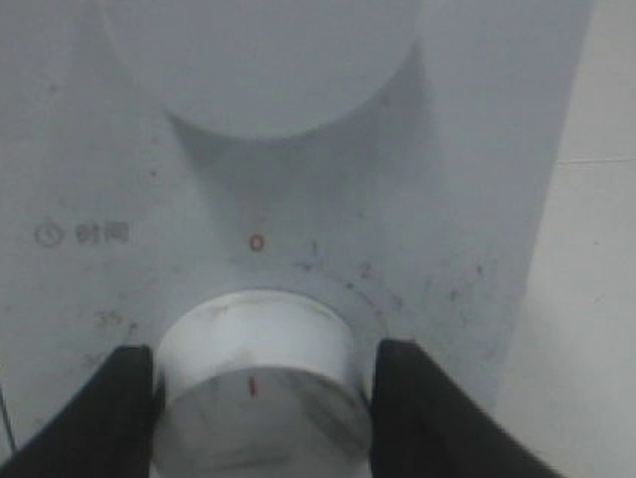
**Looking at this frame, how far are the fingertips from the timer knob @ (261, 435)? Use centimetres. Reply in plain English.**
My estimate: 0.6 cm.

